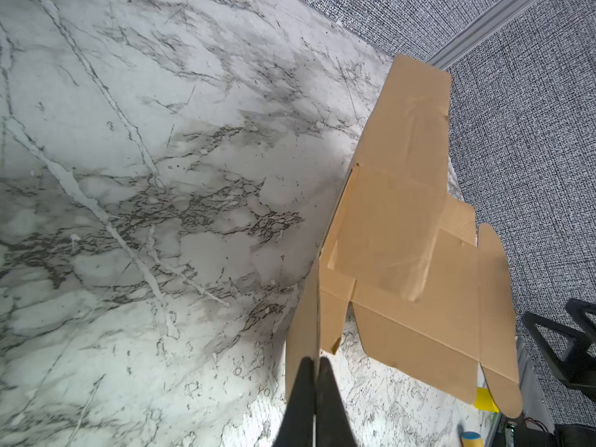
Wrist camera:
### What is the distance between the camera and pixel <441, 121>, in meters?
~0.16 meters

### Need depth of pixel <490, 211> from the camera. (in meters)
~0.64 meters

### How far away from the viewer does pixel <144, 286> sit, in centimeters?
~17 centimeters

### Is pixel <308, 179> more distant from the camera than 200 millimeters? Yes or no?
yes

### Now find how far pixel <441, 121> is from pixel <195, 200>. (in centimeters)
~19 centimeters

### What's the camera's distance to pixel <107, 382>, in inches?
~6 inches

